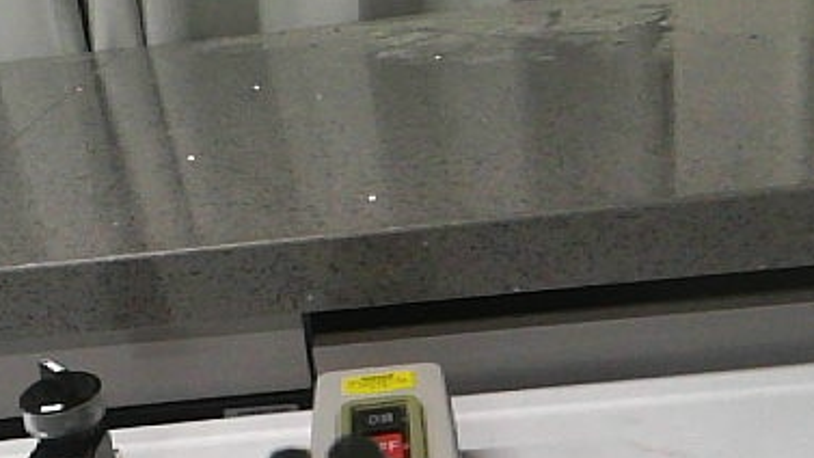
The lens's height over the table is 27.7 cm.
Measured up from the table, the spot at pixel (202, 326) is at 5.1 cm.
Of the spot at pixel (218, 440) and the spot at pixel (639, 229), the spot at pixel (639, 229) is higher.
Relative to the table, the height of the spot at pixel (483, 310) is 4.2 cm.
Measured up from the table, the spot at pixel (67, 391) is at 6.4 cm.
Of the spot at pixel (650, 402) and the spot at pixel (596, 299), the spot at pixel (650, 402) is lower.
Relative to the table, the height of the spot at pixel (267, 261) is 8.6 cm.
